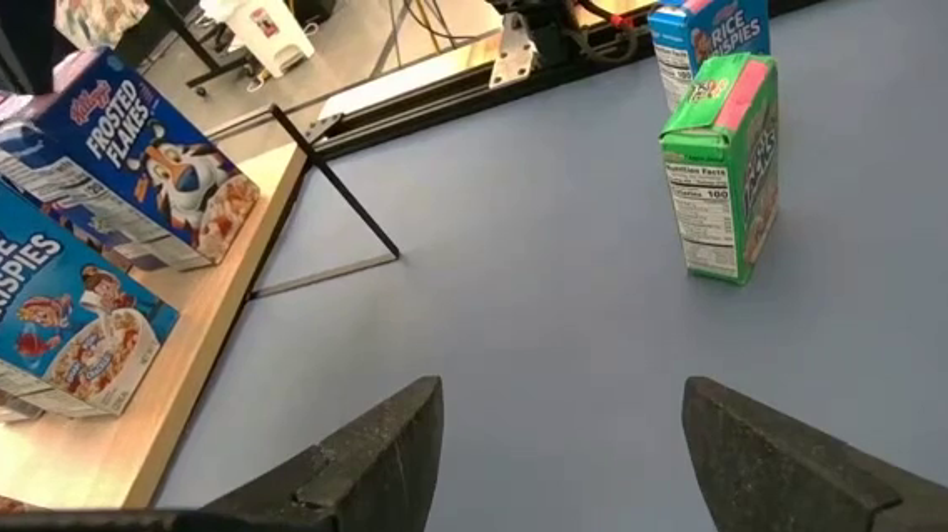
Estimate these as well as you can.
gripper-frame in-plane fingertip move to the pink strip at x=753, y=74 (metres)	right by 0.118 / up by 0.074
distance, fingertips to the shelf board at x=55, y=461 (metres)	0.333
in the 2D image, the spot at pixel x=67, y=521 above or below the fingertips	below
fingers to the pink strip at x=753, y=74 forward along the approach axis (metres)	0.220
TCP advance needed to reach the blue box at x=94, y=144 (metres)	0.212
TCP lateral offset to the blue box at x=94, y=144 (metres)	left by 0.245
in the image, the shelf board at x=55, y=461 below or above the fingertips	below
